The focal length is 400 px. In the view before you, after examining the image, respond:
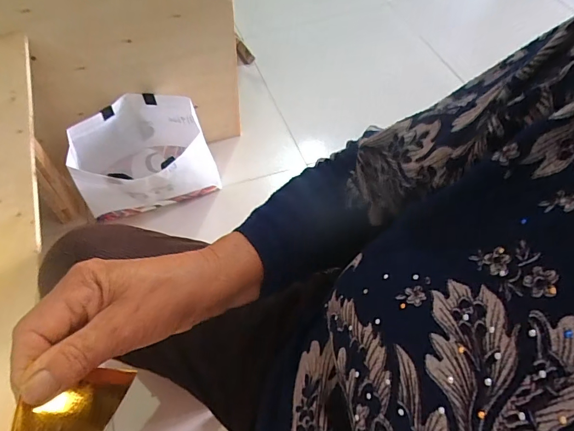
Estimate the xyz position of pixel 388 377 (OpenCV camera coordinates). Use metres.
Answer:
(0.053, 0.085, 0.214)

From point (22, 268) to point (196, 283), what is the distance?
1.203 ft

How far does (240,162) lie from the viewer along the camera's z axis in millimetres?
1163

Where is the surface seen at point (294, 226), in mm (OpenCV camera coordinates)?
(6, 9, 344)

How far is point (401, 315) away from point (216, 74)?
3.080ft

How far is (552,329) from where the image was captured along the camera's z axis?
0.172 m

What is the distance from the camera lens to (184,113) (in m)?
0.968

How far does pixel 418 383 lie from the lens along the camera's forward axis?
0.669ft

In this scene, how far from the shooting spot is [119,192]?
859mm

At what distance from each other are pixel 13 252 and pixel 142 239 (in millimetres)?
181

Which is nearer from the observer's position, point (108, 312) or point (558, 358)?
point (558, 358)

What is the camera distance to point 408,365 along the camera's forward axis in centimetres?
20.9

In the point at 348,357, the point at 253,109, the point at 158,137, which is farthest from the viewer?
the point at 253,109

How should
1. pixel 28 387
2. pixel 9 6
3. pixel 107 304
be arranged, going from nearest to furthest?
pixel 28 387, pixel 107 304, pixel 9 6

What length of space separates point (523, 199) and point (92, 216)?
1.004 m

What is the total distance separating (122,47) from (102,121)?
6.85 inches

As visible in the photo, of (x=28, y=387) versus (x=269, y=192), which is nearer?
(x=28, y=387)

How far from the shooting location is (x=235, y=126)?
3.982ft

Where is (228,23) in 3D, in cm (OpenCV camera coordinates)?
(-14.0, -45.5, 93.0)

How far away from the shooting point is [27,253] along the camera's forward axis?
486 millimetres

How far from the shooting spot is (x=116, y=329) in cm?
20.7

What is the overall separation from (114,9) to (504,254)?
2.855 ft

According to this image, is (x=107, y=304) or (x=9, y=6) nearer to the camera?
(x=107, y=304)
